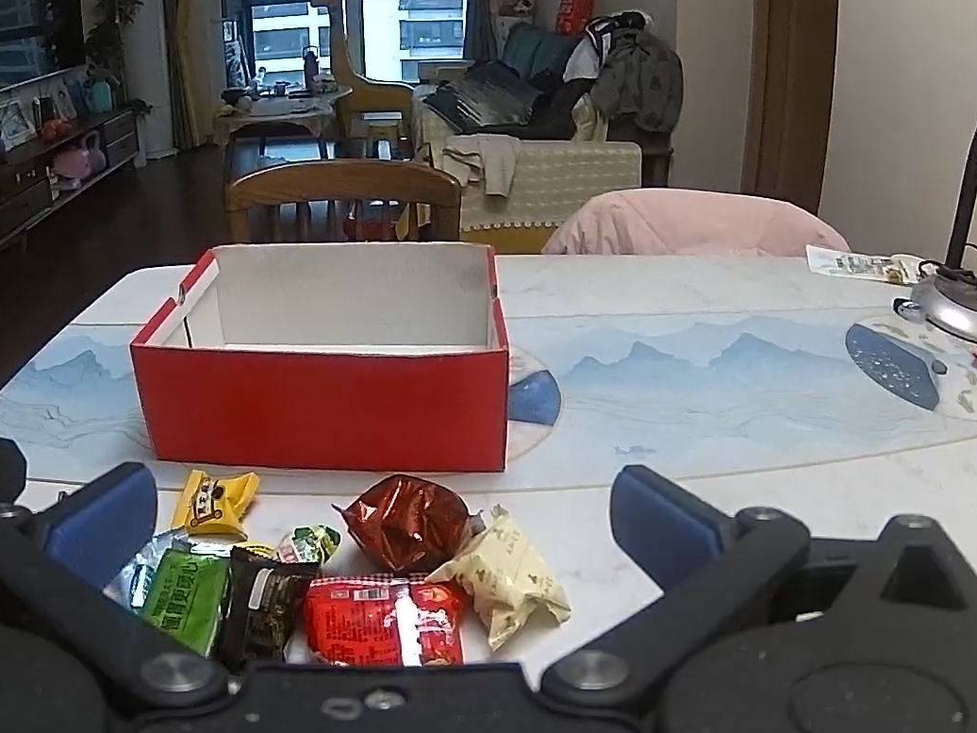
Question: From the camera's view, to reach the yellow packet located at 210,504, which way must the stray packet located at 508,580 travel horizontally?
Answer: left

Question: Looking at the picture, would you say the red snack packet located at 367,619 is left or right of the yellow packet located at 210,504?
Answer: right

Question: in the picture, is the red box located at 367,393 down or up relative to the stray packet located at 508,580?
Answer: up

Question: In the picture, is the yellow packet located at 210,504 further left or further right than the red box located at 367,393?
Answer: left

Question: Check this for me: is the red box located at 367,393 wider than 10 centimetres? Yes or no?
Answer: Yes

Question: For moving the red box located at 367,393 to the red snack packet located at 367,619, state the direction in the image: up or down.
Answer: down

